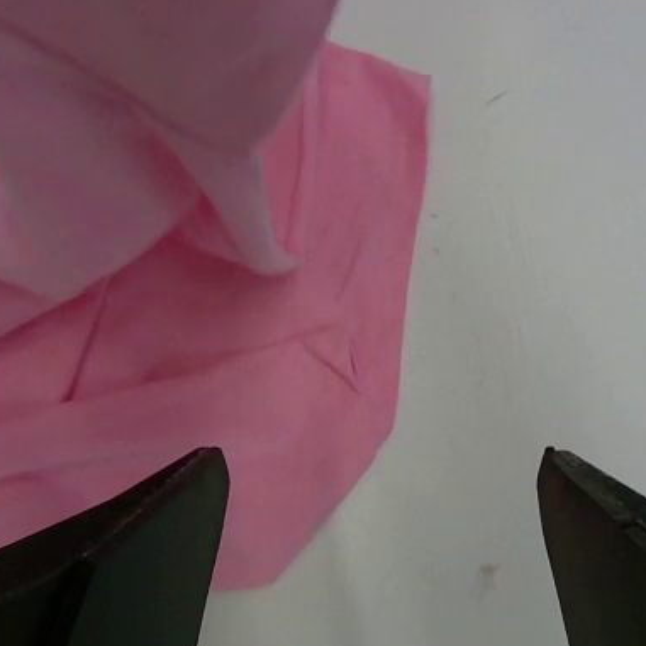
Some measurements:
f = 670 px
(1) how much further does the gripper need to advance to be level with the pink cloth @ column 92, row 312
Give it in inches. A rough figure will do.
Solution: 6 inches
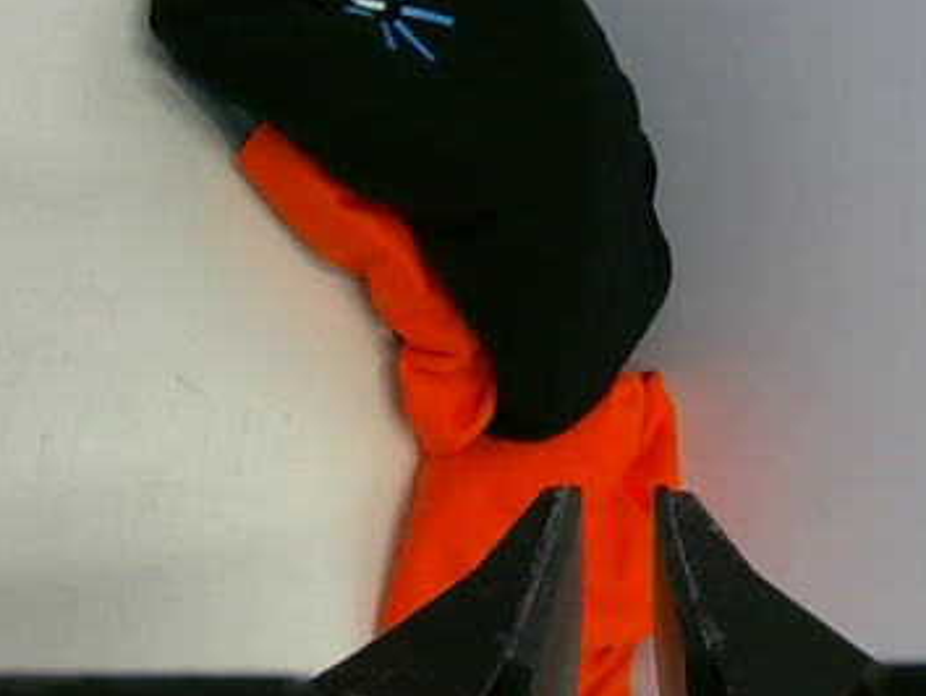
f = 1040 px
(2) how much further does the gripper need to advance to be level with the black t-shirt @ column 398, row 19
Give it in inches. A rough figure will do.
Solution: 11 inches
